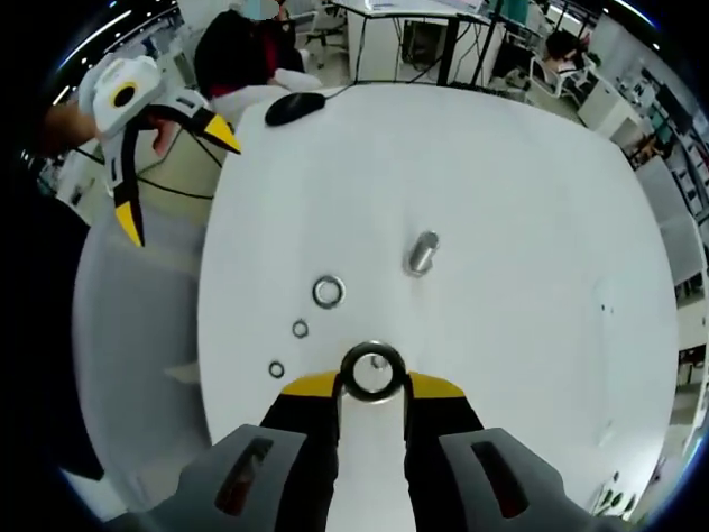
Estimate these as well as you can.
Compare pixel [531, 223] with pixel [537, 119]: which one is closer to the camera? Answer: pixel [531, 223]
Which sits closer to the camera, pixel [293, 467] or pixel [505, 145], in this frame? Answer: pixel [293, 467]
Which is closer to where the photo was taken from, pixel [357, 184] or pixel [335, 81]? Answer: pixel [357, 184]
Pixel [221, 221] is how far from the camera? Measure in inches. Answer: 11.3
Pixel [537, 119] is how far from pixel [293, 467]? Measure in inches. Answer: 25.4
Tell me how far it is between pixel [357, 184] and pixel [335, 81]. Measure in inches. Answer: 74.3
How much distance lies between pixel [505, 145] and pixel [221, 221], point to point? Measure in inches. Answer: 18.1
